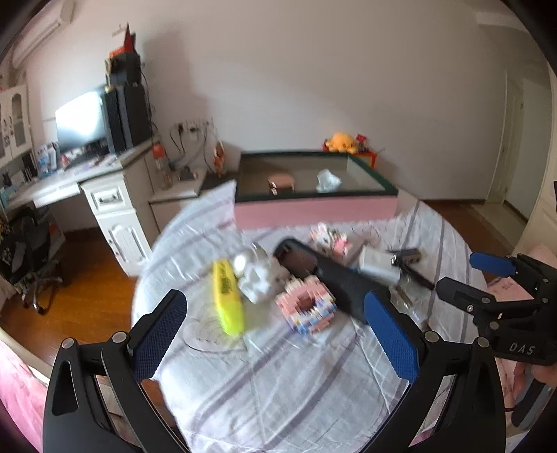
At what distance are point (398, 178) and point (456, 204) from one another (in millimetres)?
1169

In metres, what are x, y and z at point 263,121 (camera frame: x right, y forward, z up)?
(-0.063, 1.236, 0.680)

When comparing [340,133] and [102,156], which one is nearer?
[102,156]

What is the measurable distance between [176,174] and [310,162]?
1.044 meters

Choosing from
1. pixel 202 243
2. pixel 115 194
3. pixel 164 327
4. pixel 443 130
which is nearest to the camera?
pixel 164 327

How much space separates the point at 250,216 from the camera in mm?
322

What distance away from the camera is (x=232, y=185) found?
465 millimetres

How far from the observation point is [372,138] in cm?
138.0

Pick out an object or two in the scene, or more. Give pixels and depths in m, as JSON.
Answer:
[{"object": "pink block model", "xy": [306, 308], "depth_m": 0.193}, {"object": "yellow bar", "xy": [228, 299], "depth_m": 0.211}]

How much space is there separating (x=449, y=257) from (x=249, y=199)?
1.093 feet

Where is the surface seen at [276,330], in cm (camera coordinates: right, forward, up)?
(0.3, 19.4, -10.0)

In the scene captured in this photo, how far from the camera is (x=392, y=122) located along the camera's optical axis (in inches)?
51.45

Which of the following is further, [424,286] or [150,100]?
[150,100]

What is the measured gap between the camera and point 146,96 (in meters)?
0.987

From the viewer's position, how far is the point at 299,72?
1.074 meters

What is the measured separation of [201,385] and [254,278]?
120 mm

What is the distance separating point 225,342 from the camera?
0.601 feet

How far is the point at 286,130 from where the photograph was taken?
1.291m
